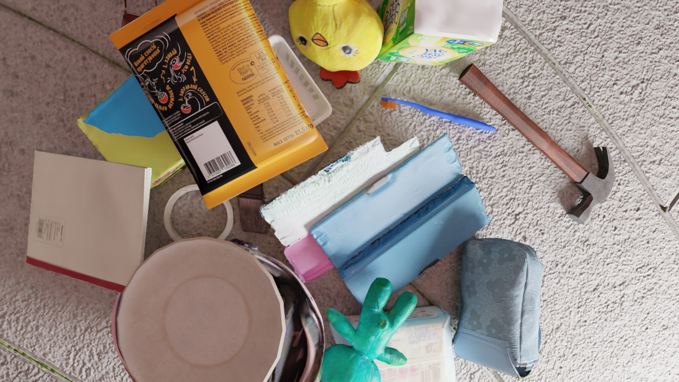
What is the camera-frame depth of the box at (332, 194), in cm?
65.9
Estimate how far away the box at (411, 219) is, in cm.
67.7
